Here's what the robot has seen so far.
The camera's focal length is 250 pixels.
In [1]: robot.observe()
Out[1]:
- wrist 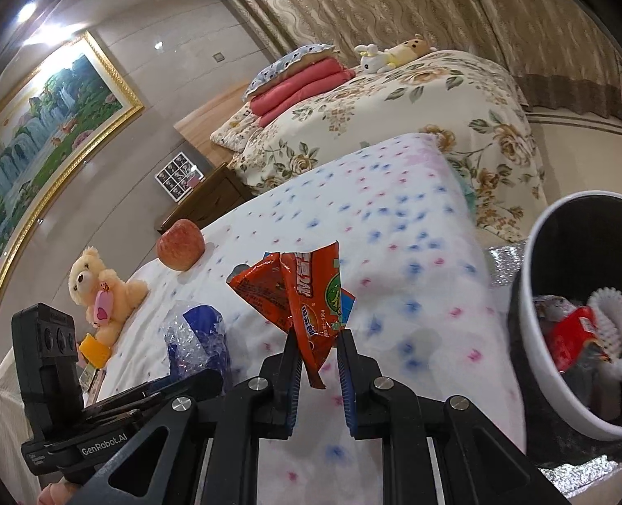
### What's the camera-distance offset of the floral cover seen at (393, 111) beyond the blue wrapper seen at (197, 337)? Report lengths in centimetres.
Around 52.7cm deeper.

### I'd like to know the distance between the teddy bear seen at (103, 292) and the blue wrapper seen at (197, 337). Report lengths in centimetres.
It's about 45.1cm.

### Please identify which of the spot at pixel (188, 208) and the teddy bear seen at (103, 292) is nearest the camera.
Pretty sure it's the teddy bear seen at (103, 292).

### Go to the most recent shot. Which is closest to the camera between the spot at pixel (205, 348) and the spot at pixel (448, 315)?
The spot at pixel (448, 315), it seems.

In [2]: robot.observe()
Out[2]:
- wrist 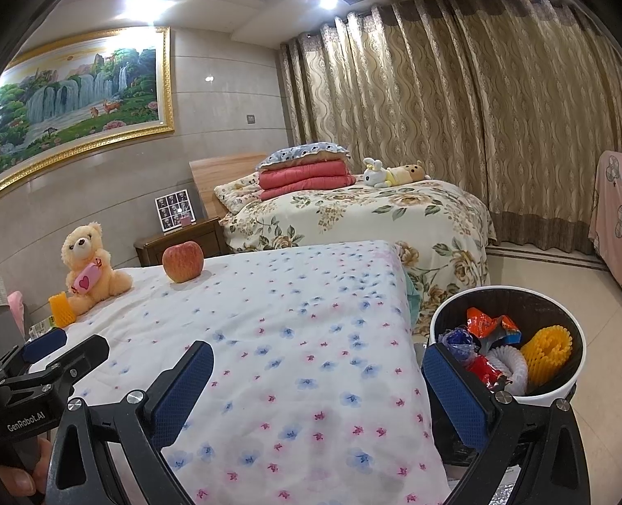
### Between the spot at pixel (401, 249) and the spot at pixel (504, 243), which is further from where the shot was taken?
It's the spot at pixel (504, 243).

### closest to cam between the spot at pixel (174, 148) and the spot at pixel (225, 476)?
The spot at pixel (225, 476).

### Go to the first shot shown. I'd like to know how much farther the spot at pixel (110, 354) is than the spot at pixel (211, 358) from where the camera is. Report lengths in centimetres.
Roughly 24.2cm farther from the camera.

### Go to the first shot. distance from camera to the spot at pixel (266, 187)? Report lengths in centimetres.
It's roughly 137.2cm from the lens.

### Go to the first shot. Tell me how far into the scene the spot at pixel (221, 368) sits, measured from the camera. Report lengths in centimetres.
The depth is 16.7cm.

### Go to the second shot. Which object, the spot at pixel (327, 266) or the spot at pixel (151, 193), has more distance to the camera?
Looks like the spot at pixel (151, 193).

